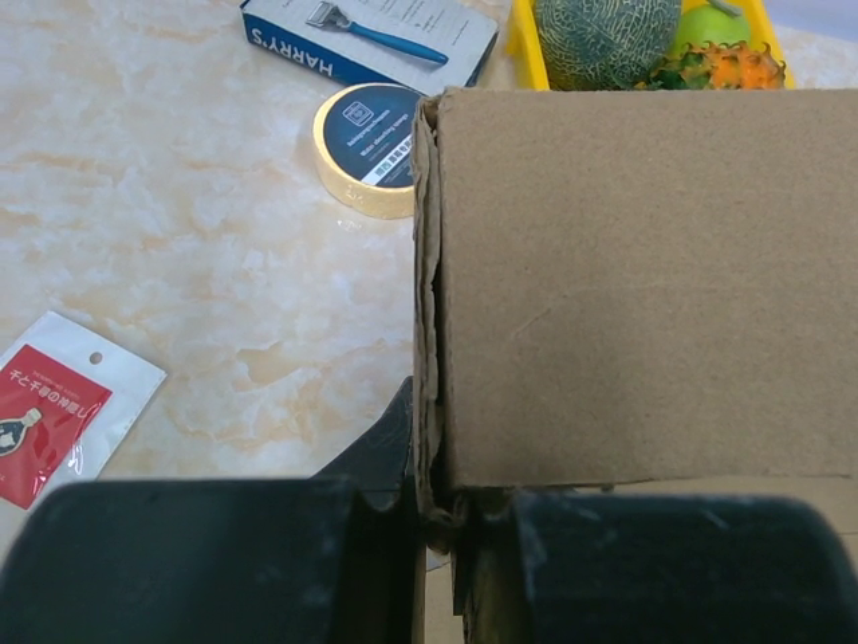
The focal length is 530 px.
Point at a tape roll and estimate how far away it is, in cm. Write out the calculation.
Position in the image: (362, 126)
Edge pixels: (360, 211), (368, 84)
Size in the image = √((368 - 360)² + (211 - 84)²) = 127 px
True size ≈ 10.1 cm
Distance from the camera = focal length · true size / size in the image = 530 · 10.1 / 127 = 42.1 cm
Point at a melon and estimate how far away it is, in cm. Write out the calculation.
Position in the image: (599, 43)
Edge pixels: (542, 45), (669, 45)
Size in the image = 669 - 542 = 127 px
True size ≈ 10.1 cm
Distance from the camera = focal length · true size / size in the image = 530 · 10.1 / 127 = 42.1 cm
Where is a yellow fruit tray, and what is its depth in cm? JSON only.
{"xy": [523, 40], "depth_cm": 42.6}
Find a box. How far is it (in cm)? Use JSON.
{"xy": [636, 264], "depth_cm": 7.4}
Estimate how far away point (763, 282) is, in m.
0.074
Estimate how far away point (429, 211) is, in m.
0.077
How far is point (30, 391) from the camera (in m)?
0.323
